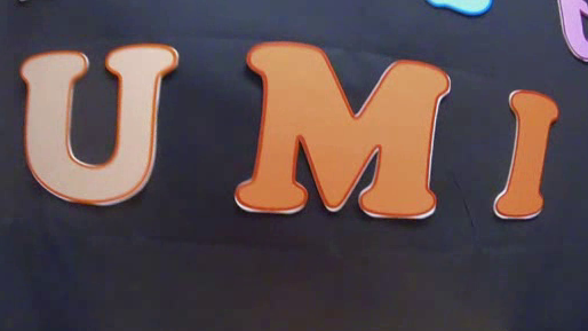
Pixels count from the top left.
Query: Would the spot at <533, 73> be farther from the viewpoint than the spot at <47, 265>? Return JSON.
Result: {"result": true}
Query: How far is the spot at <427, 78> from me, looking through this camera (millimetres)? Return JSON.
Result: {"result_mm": 632}
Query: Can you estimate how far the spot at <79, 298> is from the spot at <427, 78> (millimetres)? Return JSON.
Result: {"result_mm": 789}
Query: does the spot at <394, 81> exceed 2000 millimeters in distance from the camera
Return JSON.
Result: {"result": false}
